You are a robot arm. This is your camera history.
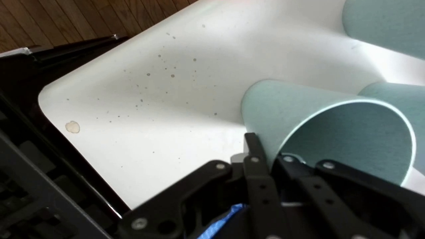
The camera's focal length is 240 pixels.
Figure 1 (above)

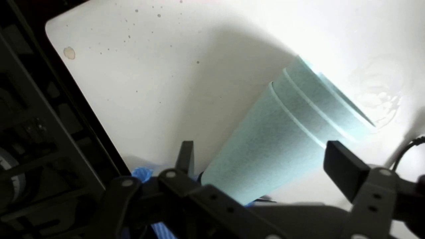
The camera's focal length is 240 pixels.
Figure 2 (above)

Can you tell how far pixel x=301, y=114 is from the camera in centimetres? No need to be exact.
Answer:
Around 18 centimetres.
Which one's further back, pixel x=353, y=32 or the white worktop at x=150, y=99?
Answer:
The white worktop at x=150, y=99.
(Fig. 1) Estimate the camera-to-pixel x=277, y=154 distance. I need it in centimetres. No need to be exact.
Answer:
Around 13 centimetres.
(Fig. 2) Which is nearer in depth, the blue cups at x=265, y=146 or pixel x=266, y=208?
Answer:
Pixel x=266, y=208.
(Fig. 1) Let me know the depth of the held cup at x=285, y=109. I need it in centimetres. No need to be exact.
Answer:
Around 15 centimetres.
